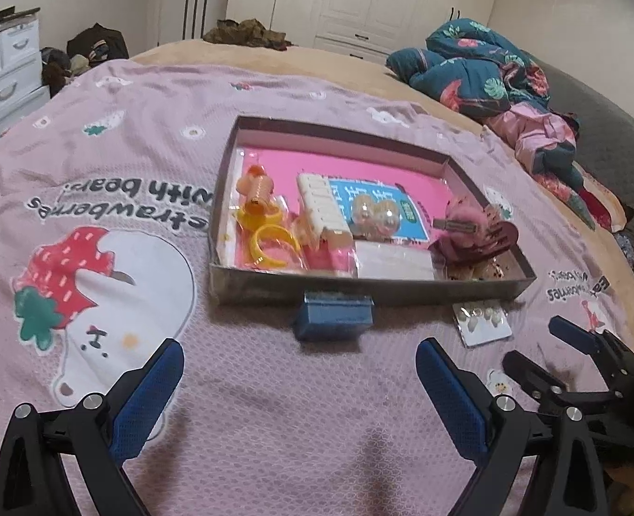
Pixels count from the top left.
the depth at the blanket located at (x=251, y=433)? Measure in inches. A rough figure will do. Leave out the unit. 5
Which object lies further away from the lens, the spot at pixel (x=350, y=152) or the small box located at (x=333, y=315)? spot at pixel (x=350, y=152)
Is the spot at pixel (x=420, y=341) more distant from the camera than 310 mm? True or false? False
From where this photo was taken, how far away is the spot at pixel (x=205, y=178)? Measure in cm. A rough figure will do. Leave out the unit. 25
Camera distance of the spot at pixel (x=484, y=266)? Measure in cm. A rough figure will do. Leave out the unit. 26
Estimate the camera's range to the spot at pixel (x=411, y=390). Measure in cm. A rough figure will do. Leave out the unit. 16
